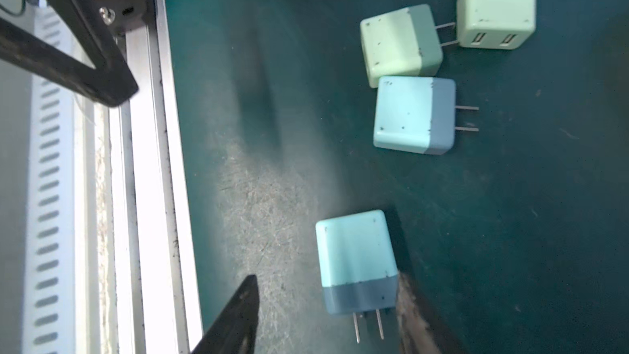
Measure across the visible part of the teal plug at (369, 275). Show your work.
Real size ≈ 4.2 cm
Edge pixels: (321, 282), (398, 272)
Apparent size = √((398 − 321)² + (282 − 272)²) = 78 px
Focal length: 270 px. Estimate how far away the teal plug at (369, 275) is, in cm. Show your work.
Distance = focal length × real size / apparent size = 270 × 4.2 / 78 = 14.5 cm
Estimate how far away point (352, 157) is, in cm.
18.6
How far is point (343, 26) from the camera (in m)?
0.211
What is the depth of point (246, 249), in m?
0.181
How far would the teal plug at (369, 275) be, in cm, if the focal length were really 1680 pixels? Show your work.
Distance = focal length × real size / apparent size = 1680 × 4.2 / 78 = 90.5 cm
